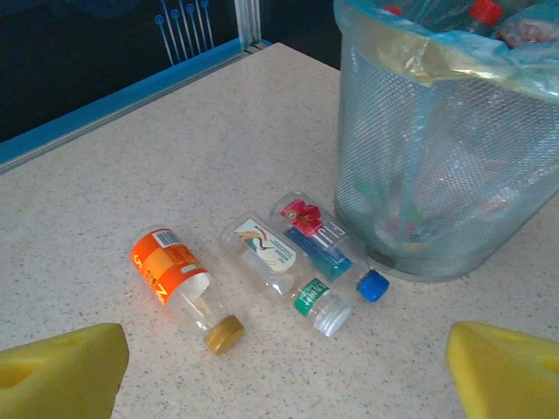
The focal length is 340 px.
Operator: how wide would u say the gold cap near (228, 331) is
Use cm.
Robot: 3.8
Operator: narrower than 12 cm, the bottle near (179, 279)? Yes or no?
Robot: Yes.
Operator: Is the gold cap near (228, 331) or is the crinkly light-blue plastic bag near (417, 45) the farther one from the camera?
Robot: gold cap
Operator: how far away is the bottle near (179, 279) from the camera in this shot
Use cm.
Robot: 35.1
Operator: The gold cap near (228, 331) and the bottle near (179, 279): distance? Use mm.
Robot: 73
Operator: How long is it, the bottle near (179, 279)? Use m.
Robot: 0.157
